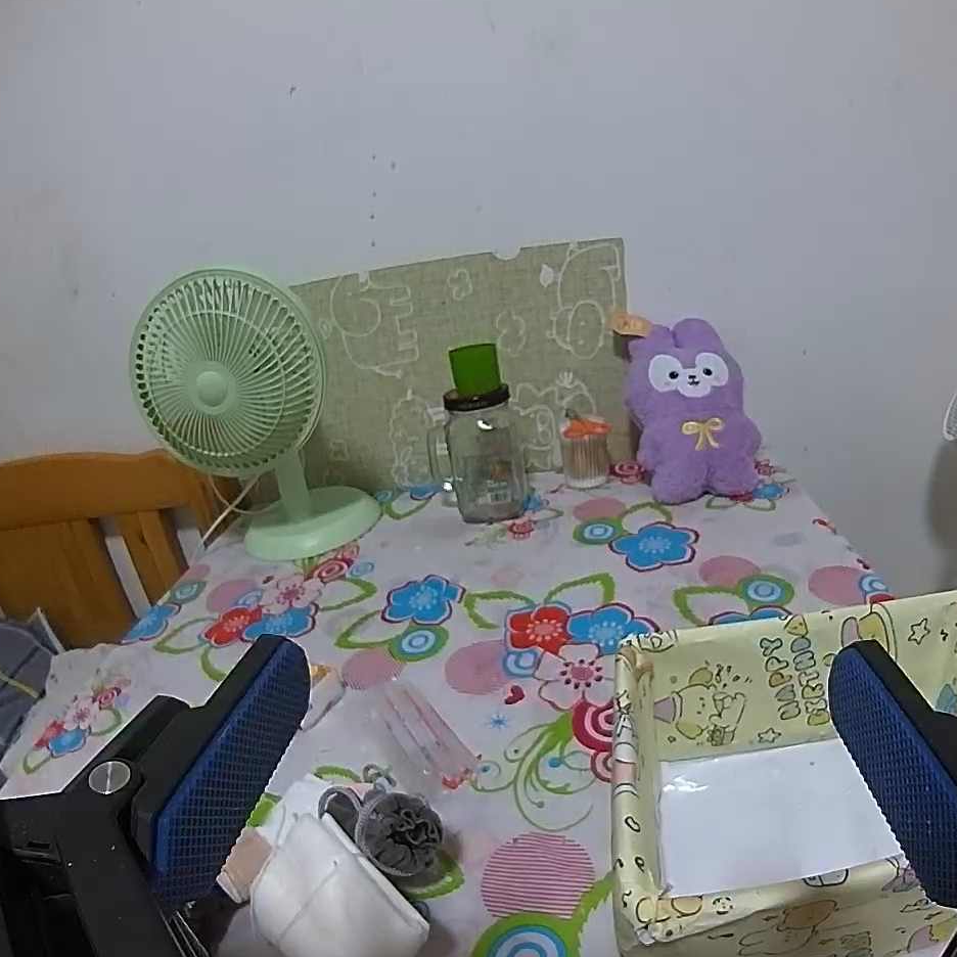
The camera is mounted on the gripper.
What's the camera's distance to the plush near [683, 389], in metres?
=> 0.676 m
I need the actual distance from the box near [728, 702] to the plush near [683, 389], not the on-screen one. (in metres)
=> 0.428 m
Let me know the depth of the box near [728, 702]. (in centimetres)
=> 30.2 cm
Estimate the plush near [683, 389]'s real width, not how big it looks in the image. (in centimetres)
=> 12.1 cm
